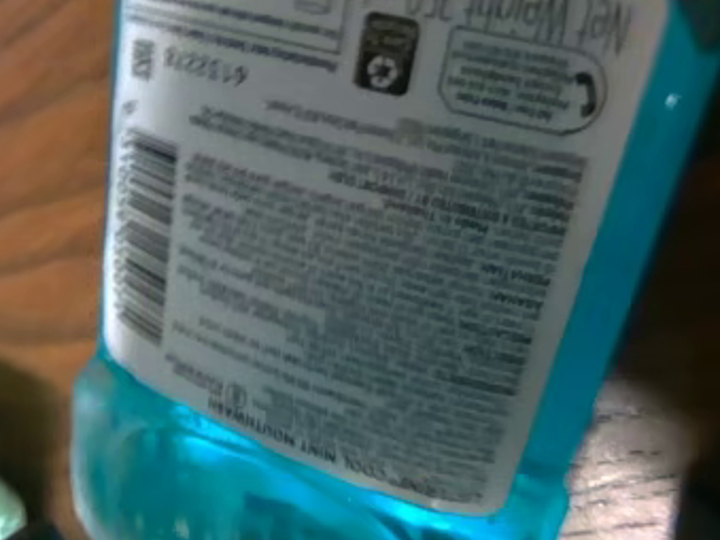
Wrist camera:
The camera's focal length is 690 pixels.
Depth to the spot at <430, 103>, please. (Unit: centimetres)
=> 6.4 cm
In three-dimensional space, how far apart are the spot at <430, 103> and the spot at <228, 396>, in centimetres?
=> 4.1 cm
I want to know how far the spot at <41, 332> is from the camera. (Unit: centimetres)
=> 15.3 cm
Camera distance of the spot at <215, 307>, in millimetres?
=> 78 mm
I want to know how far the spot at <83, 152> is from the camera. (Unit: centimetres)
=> 13.4 cm
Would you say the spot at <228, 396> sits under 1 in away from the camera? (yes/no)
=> no
